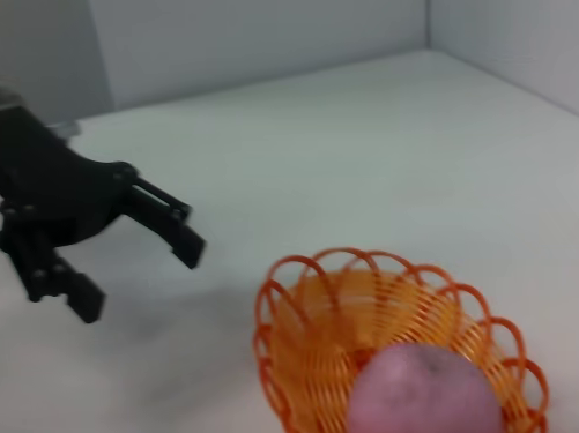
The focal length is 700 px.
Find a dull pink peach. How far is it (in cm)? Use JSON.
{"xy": [425, 397], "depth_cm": 28.7}
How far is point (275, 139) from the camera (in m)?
0.687
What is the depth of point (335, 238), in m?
0.512
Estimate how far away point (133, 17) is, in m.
0.786
